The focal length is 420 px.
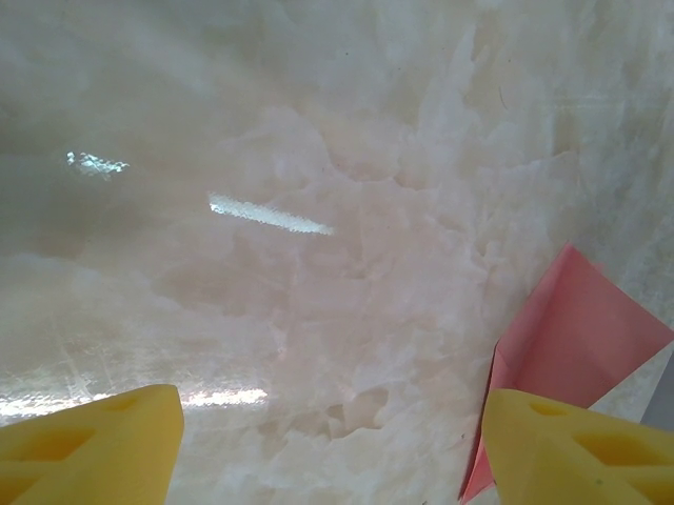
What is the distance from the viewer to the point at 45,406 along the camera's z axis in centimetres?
12.3

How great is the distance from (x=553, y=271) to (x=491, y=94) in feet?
0.489

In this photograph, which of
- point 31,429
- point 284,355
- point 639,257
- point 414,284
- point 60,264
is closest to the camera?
point 31,429

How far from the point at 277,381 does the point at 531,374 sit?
0.204 m

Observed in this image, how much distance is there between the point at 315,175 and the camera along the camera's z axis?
0.501 feet

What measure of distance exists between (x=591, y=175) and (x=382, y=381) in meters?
0.200

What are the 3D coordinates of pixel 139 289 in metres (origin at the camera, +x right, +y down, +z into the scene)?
(-0.059, 0.011, 0.129)

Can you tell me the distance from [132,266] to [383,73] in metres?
0.113

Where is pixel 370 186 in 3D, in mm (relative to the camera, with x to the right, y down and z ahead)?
(16, -28, 169)

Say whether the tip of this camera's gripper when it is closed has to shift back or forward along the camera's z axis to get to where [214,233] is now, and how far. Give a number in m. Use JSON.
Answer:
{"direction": "forward", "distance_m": 0.043}

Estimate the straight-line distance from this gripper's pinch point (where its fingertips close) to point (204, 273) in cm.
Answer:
6.9

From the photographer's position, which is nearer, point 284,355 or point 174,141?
point 174,141

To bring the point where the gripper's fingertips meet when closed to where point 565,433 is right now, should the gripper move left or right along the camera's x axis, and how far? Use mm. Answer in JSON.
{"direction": "right", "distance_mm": 38}

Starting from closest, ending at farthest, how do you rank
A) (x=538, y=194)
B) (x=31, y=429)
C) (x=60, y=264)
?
(x=31, y=429) → (x=60, y=264) → (x=538, y=194)

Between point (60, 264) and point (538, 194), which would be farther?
point (538, 194)

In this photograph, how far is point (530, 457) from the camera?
0.073 meters

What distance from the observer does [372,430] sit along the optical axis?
0.222 meters

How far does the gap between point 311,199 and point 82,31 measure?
0.274 feet

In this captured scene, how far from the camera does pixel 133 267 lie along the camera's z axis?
12.6cm

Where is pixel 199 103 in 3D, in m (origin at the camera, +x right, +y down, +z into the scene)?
(-0.039, -0.045, 0.122)

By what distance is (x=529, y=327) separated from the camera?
292mm

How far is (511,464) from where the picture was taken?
8.1 cm

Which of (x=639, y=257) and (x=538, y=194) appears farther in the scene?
(x=639, y=257)

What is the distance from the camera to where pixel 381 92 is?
6.24 inches

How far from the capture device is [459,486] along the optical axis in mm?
307

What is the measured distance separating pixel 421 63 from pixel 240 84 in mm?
79

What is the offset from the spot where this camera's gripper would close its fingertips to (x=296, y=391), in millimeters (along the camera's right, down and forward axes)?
(-16, 25, 87)
